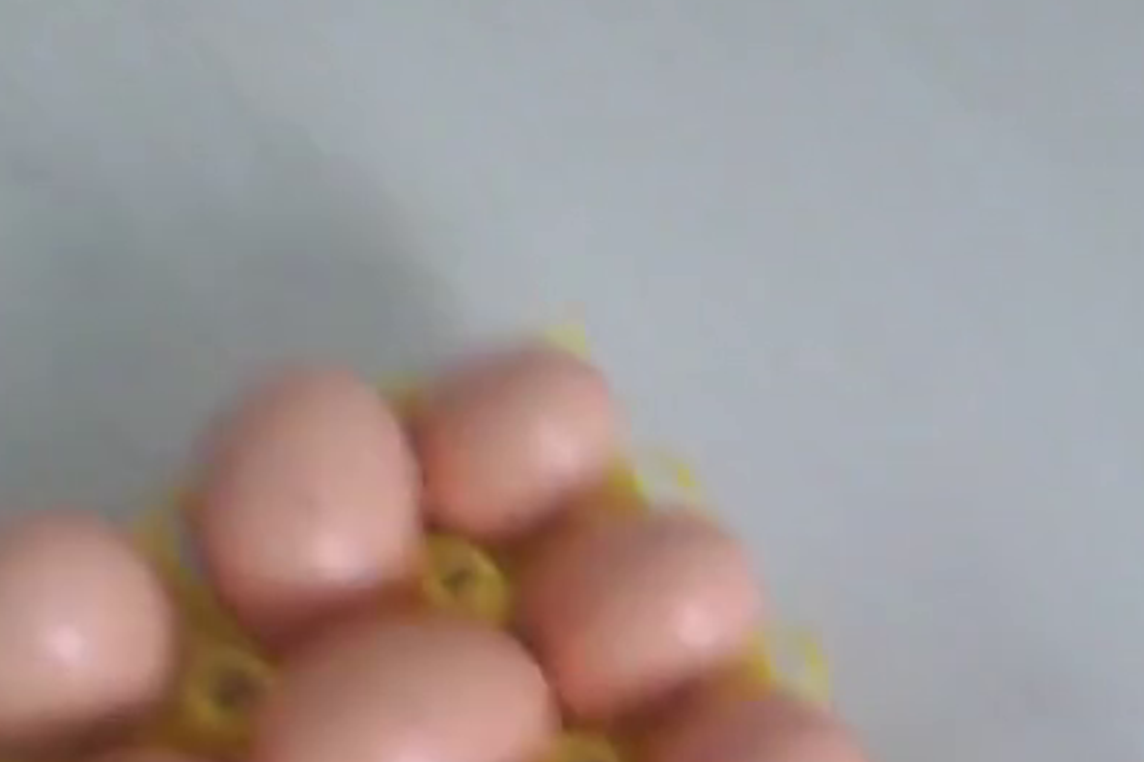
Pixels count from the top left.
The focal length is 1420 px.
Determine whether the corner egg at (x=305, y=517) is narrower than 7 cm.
Yes
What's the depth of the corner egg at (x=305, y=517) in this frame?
Roughly 24.8 cm
